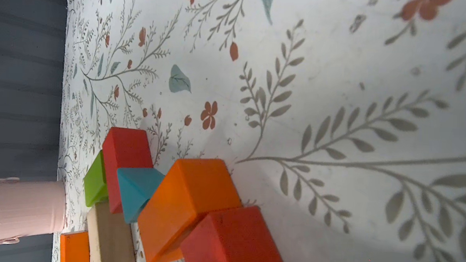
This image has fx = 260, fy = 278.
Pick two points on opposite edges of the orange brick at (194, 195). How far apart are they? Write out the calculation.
True span ≈ 6.3 cm
Opposite edges: (142, 241), (226, 168)
Apparent span = sqrt((226 - 142)^2 + (241 - 168)^2) = 111 px
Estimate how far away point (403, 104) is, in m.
0.080
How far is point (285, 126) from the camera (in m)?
0.113
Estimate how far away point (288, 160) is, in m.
0.111
